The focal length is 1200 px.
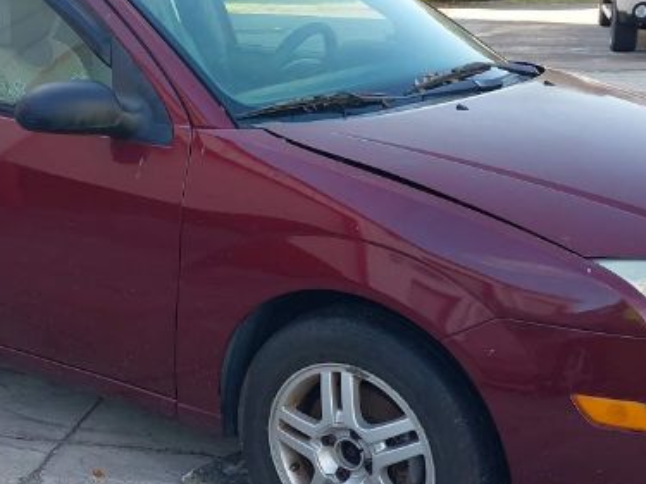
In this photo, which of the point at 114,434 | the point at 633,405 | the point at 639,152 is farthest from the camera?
the point at 114,434

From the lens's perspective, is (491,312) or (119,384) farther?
(119,384)

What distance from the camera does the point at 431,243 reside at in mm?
2791

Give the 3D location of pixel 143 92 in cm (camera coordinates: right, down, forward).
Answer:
(-49, -41, 326)

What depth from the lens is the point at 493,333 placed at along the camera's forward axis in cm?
272

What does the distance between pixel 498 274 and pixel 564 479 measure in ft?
1.63

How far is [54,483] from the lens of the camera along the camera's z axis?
3.60 meters

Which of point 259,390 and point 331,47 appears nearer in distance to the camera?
point 259,390

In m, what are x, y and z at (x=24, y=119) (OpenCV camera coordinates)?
(-0.81, -0.33, 3.22)

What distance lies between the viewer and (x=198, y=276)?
10.4ft

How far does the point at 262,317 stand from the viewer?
10.3 ft

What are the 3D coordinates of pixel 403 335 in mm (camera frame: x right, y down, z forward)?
(191, 222, 2895)

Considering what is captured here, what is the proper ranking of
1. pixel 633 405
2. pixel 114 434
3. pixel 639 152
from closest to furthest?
pixel 633 405 → pixel 639 152 → pixel 114 434

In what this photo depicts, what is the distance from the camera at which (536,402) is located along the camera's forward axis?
2.73m

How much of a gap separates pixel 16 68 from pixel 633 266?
1917 mm

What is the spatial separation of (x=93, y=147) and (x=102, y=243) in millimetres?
270

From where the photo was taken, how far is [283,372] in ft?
10.1

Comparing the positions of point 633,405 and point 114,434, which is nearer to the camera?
point 633,405

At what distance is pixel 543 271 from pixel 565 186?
0.33m

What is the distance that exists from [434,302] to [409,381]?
0.21m

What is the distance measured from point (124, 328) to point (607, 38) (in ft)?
45.3

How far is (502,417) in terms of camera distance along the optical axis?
109 inches

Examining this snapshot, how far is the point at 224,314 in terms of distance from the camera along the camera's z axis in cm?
315
